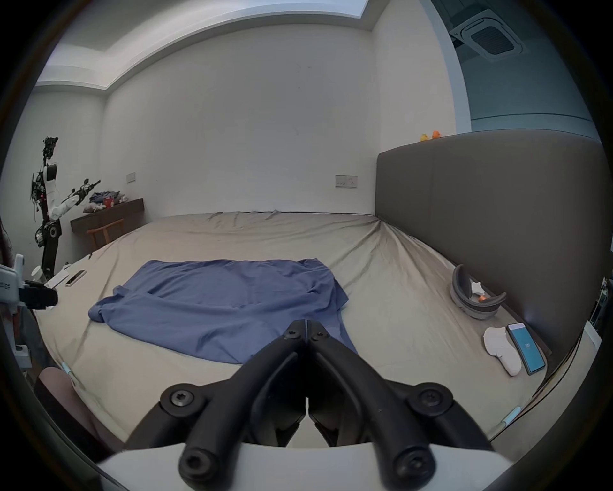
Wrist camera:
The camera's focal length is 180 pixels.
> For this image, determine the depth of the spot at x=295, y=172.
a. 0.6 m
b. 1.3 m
b
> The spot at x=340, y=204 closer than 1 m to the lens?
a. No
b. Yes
a
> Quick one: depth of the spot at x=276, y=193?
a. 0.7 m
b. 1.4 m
b
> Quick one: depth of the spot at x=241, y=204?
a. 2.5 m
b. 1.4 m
b
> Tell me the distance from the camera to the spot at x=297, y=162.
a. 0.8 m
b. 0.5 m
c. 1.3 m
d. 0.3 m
c
